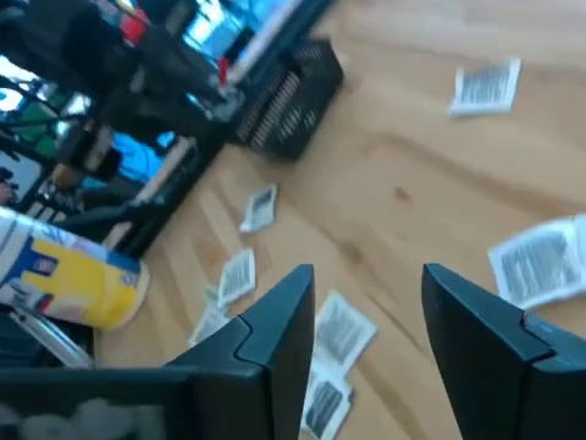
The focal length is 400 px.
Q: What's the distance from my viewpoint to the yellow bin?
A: That's 17.9 inches.
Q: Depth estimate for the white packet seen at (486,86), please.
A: Maybe 13.4 inches.
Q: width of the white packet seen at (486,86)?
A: Looks like 2.1 inches.
